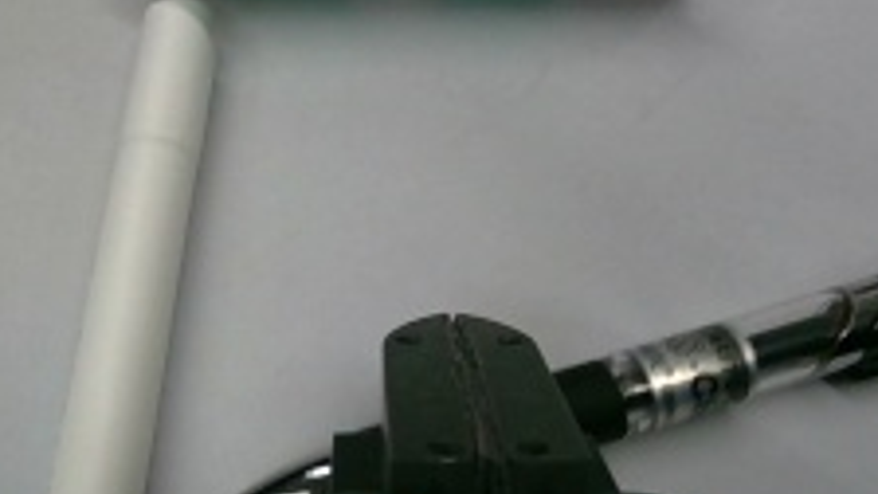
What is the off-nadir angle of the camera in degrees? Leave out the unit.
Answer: 25
